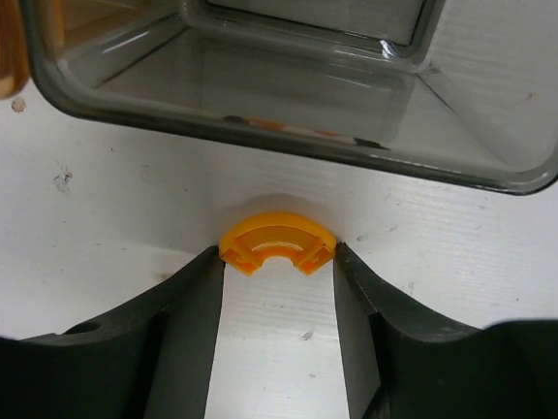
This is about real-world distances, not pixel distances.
Q1. Measure how far the spot at <115, 304> and the spot at <72, 158> are from each other.
A1. about 7.0 cm

Q2. depth of the spot at <72, 158>
A2. about 13.2 cm

Q3. How far from the spot at <109, 184> is the spot at <1, 315>?
A3. about 9.5 cm

